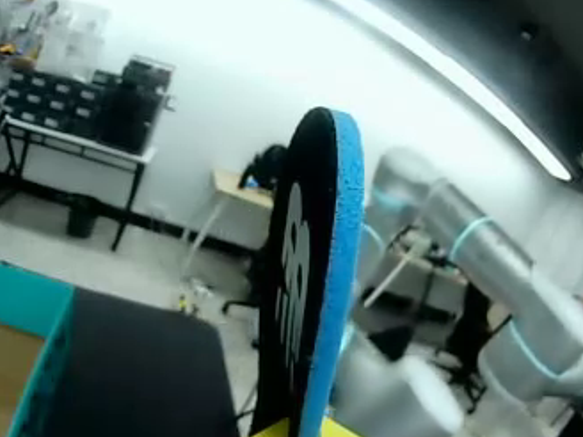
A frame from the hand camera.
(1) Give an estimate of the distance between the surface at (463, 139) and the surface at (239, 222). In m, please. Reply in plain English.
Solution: Somewhere around 2.48 m.
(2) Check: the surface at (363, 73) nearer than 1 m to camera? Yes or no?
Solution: No.
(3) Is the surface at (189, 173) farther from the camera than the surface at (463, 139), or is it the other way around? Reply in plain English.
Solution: The surface at (463, 139) sits farther back.
